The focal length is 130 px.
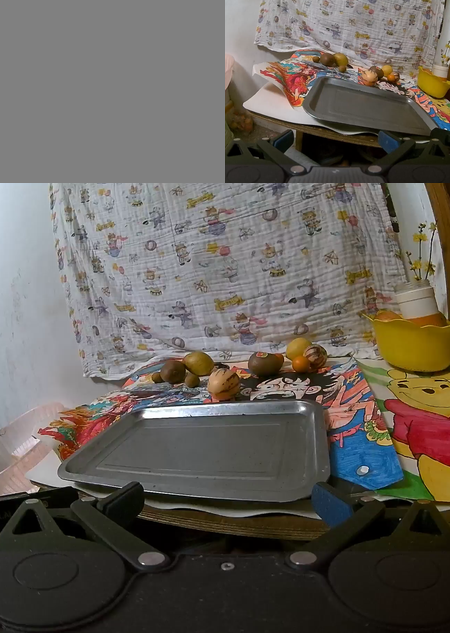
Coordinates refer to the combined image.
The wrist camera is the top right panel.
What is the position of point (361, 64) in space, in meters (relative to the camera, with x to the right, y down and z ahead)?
(0.117, -0.132, 0.618)

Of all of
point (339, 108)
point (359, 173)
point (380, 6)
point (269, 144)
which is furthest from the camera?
point (380, 6)

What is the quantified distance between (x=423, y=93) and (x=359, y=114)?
12.80 inches

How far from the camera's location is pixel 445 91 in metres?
0.47

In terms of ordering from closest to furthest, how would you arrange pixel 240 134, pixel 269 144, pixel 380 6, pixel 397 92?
pixel 269 144 < pixel 397 92 < pixel 380 6 < pixel 240 134

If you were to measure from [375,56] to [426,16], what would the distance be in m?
0.38

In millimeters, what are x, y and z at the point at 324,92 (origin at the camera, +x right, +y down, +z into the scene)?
(-31, 1, 311)

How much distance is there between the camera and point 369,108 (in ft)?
0.95

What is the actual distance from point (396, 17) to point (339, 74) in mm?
413

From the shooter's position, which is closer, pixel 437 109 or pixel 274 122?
pixel 274 122

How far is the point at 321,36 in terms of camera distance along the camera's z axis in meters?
0.59

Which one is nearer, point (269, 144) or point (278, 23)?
point (269, 144)

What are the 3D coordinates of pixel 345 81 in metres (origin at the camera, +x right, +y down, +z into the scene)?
(0.023, -0.030, 0.372)

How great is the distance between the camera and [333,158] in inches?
16.66

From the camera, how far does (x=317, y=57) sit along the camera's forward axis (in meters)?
0.52

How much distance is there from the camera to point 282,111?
8.43 inches

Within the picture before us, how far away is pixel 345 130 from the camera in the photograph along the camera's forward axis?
0.685 feet

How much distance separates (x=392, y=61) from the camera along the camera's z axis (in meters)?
0.61

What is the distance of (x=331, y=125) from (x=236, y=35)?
0.89 metres

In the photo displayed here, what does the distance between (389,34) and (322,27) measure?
322 millimetres

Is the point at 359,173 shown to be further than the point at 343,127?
No

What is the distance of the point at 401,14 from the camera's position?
0.51 metres

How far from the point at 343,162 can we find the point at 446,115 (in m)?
0.42
